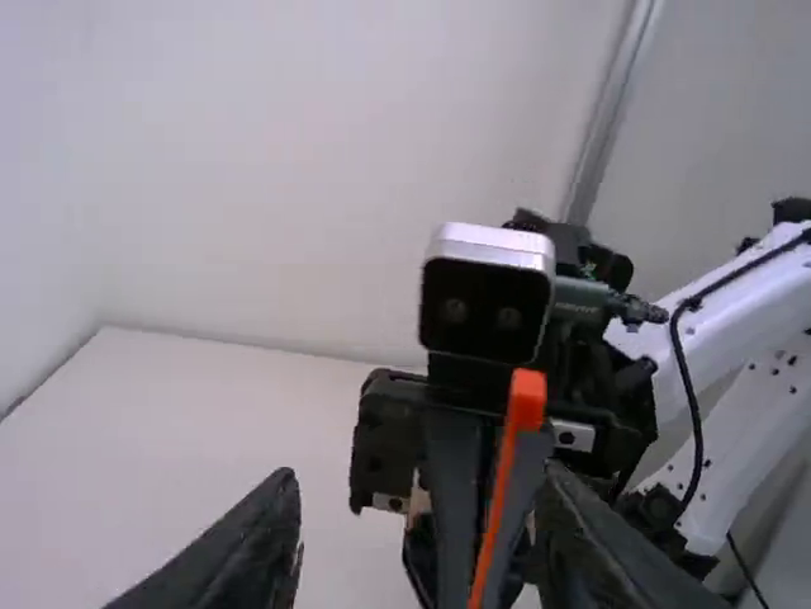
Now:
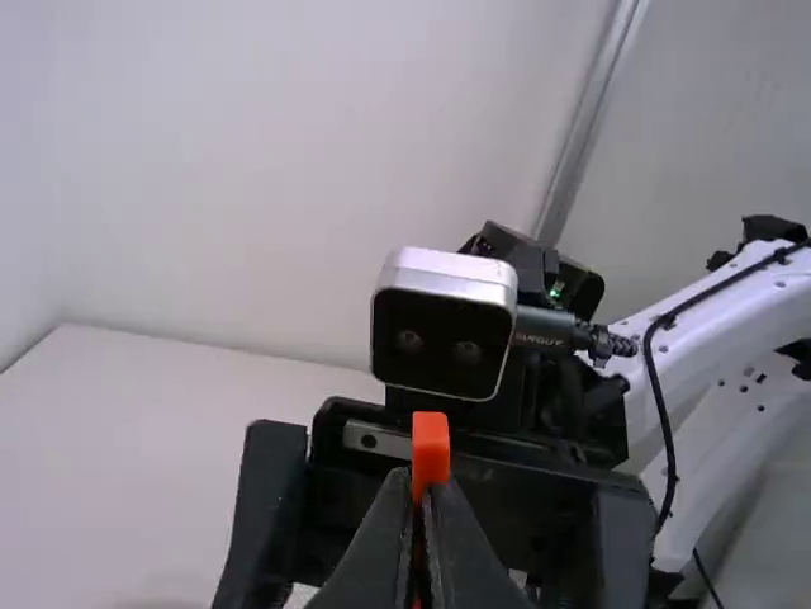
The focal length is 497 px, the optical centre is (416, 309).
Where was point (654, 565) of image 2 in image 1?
[687, 547]
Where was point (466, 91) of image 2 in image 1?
[487, 88]
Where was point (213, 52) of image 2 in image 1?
[240, 61]
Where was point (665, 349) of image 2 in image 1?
[692, 331]
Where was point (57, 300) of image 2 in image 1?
[98, 304]
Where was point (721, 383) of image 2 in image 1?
[752, 367]
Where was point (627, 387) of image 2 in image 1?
[655, 368]
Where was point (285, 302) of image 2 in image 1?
[314, 301]
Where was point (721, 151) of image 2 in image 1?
[748, 137]
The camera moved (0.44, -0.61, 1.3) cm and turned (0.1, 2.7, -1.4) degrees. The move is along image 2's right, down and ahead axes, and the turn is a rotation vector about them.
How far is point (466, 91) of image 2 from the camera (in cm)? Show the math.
Match in image 1: (487, 88)
Lens distortion: small
Corrected for the turn = (487, 88) rotated by (-0.1, -2.7, 1.4) degrees = (469, 92)
Parallax in x = 469 - 466 = 3 px, too small to triangulate
Depth: about 79.3 cm
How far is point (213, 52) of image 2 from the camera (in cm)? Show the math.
Match in image 1: (240, 61)
Lens distortion: small
Corrected for the turn = (240, 61) rotated by (-0.1, -2.7, 1.4) degrees = (220, 53)
Parallax in x = 220 - 213 = 7 px, too small to triangulate
Depth: about 71.9 cm
